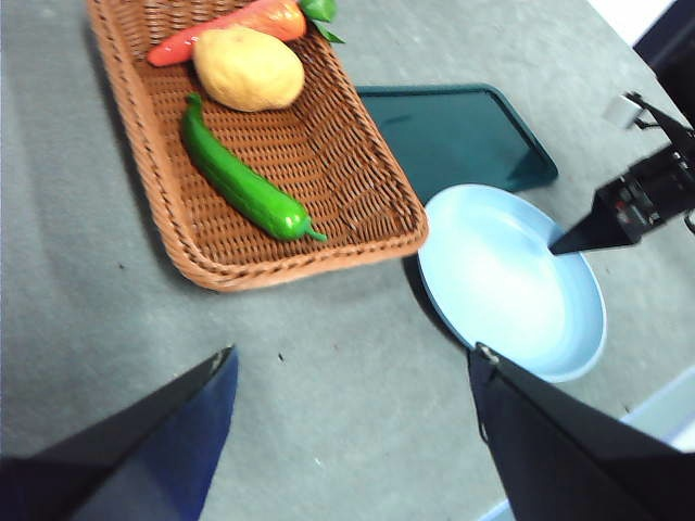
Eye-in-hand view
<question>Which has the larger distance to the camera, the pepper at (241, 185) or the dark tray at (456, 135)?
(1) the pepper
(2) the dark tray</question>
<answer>(2) the dark tray</answer>
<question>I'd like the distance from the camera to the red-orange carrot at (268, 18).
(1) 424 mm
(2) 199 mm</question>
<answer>(1) 424 mm</answer>
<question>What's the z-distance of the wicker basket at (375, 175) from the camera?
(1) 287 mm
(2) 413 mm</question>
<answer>(2) 413 mm</answer>
